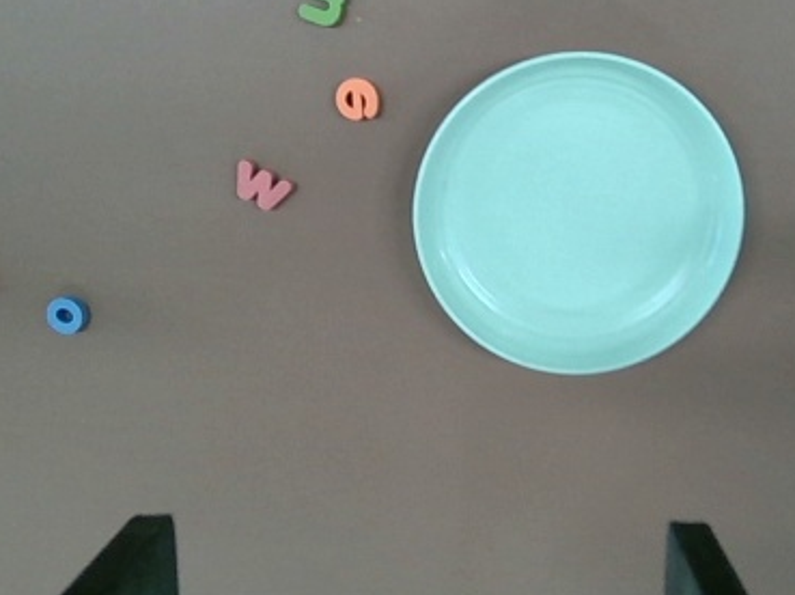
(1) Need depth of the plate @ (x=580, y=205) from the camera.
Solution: 521 millimeters
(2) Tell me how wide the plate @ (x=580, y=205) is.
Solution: 199 millimeters
